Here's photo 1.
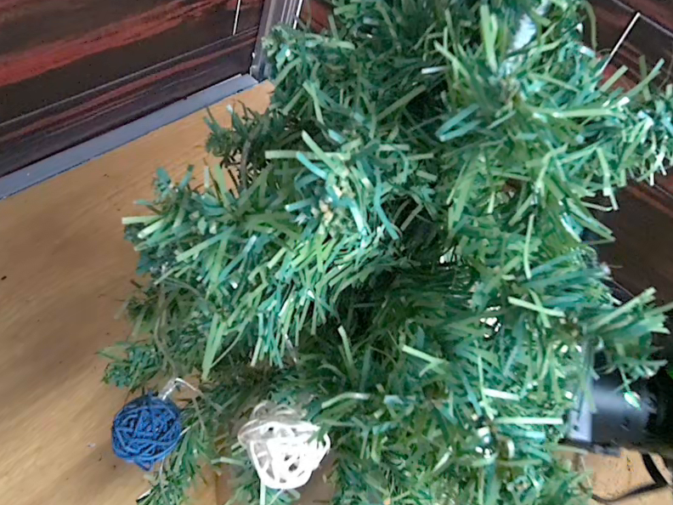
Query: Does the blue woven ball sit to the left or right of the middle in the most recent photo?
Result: Left.
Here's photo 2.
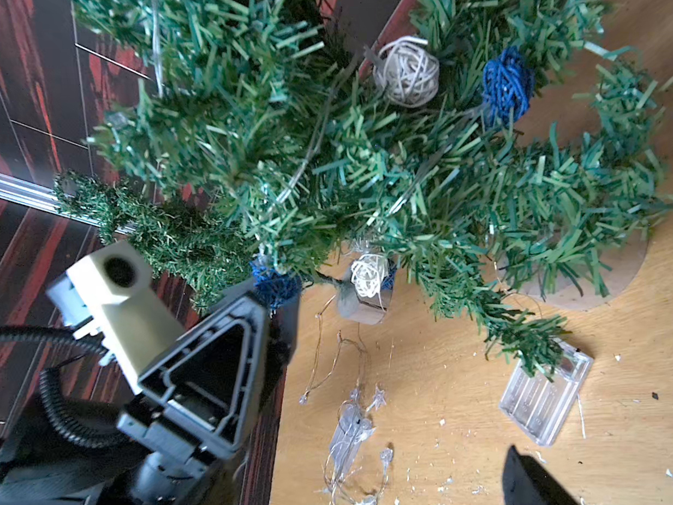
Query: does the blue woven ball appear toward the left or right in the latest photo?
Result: Right.
